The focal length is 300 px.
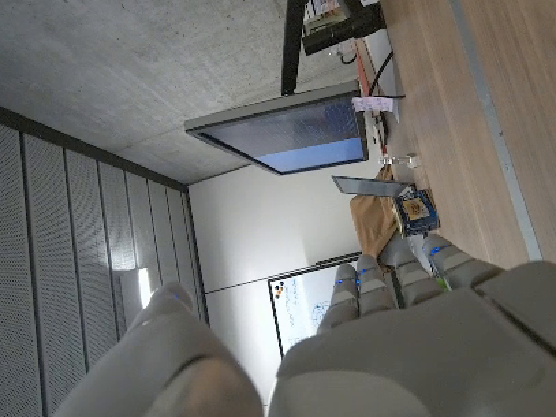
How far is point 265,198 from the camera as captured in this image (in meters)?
2.484

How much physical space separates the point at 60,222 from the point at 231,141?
4.187 ft

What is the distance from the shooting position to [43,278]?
1.440 metres

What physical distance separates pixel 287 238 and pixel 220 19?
4.716 feet

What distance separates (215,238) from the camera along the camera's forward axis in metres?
2.560

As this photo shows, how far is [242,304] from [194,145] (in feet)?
3.717

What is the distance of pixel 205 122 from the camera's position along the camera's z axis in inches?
26.26

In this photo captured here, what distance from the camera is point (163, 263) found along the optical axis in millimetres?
2182

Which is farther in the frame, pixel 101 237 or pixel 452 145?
pixel 101 237

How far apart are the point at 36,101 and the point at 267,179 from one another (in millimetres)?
1429

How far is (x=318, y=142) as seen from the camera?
87.9 centimetres

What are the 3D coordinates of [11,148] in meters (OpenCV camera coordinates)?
(-1.168, -0.235, 1.495)

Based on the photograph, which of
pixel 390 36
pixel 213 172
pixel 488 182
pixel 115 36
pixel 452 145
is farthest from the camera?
pixel 213 172

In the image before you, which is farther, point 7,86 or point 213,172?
point 213,172

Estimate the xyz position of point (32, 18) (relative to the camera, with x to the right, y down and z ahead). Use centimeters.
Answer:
(-80.6, -57.1, 114.6)

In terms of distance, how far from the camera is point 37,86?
4.695 feet

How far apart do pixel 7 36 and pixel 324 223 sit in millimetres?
1811

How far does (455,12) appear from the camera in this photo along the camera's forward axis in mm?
275

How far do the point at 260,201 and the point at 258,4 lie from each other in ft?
4.677

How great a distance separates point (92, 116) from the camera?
167.4 centimetres

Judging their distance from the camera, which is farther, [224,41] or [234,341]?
[234,341]

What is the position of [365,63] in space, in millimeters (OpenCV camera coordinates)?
(351, -520, 1212)

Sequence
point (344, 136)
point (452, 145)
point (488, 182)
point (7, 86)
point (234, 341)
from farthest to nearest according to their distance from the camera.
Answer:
point (234, 341) > point (7, 86) > point (344, 136) > point (452, 145) > point (488, 182)
